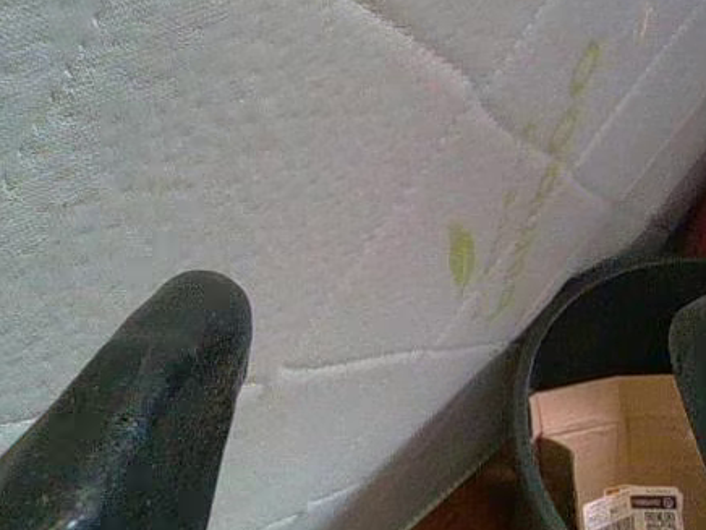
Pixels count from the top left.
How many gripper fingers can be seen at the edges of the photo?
Two fingers

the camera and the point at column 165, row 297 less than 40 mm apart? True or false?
False

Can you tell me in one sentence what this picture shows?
Dark gripper fingers are seen over a white quilted surface with a green leafy pattern, beside a black round container holding some brown cardboard.

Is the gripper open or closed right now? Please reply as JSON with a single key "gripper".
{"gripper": "open"}

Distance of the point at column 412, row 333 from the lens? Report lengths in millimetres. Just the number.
286

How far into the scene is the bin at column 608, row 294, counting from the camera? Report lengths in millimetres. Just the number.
454

